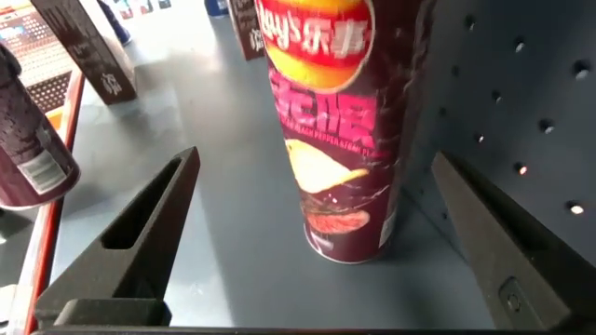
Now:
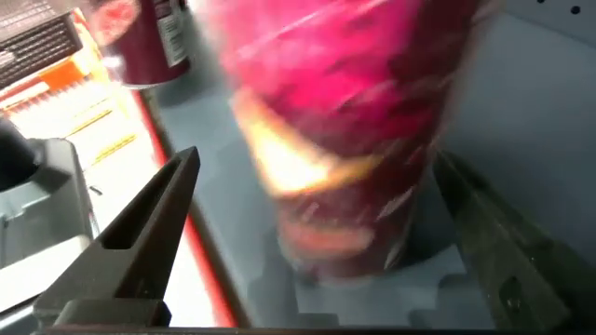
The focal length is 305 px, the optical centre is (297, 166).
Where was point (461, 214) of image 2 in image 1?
on the gripper
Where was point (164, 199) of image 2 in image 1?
on the gripper
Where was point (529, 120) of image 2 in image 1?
[328, 268]
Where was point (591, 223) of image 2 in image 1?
out of view
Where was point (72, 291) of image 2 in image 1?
on the gripper
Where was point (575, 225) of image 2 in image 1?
out of view
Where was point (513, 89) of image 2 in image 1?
hidden
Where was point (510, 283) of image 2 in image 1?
on the gripper
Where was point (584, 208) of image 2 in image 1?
out of view
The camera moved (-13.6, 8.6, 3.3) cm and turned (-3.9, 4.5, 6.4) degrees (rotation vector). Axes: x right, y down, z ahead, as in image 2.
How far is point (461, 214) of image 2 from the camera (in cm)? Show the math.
Match in image 1: it moves with the camera, so can't triangulate
Estimated depth ≈ 10.3 cm
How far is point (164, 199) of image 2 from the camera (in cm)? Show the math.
Match in image 1: it moves with the camera, so can't triangulate
Estimated depth ≈ 9.2 cm
